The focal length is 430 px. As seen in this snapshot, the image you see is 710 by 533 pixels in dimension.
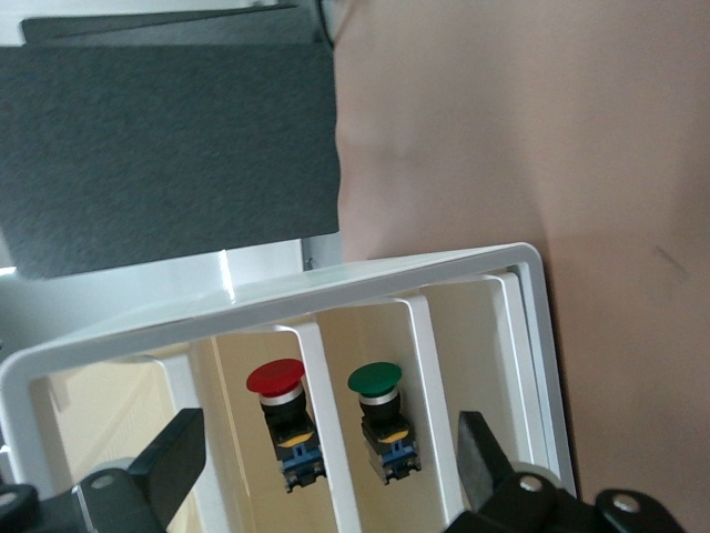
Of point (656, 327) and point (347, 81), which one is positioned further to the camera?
point (347, 81)

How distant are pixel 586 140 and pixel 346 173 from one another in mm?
413

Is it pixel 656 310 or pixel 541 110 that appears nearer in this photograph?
pixel 656 310

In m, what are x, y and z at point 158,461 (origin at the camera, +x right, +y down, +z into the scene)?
(-0.054, 0.052, 0.116)

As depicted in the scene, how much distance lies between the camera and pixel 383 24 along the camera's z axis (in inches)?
16.97

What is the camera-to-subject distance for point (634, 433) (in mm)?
234

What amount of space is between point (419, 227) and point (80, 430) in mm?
322

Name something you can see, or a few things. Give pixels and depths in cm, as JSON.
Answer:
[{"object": "red-capped button", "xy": [284, 418], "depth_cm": 27.2}, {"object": "green-capped button", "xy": [381, 418], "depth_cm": 30.0}]

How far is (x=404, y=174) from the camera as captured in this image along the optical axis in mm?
445

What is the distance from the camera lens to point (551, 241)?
268 millimetres

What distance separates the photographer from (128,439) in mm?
238

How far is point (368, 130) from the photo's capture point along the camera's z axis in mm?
508

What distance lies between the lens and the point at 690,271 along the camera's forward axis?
19.2 centimetres

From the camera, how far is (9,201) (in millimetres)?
2173

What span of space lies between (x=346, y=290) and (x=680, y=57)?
18.1 centimetres

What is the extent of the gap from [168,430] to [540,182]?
24.4 cm

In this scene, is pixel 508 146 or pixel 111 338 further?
pixel 508 146

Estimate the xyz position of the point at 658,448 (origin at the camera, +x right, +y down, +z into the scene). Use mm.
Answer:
(156, 92, 222)
